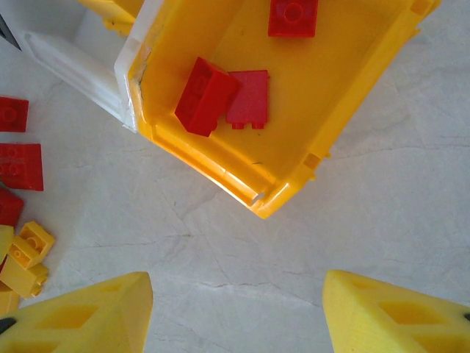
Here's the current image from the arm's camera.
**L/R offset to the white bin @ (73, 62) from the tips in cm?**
The horizontal offset in the image from the tool tip to the white bin @ (73, 62) is 12.3 cm left.

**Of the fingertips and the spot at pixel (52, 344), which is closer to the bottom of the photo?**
The spot at pixel (52, 344) is closer to the bottom edge than the fingertips.

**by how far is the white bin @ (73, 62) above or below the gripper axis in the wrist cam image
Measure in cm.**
To bring the jaws onto the white bin @ (73, 62) vertically in the wrist view, the gripper should travel 5.4 cm up.

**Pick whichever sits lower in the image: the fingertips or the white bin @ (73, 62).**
In the image, the fingertips appear lower than the white bin @ (73, 62).

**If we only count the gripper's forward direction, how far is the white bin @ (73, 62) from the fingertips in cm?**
The forward offset of the white bin @ (73, 62) from the gripper's fingertips along the gripper's axis is 16.6 cm.

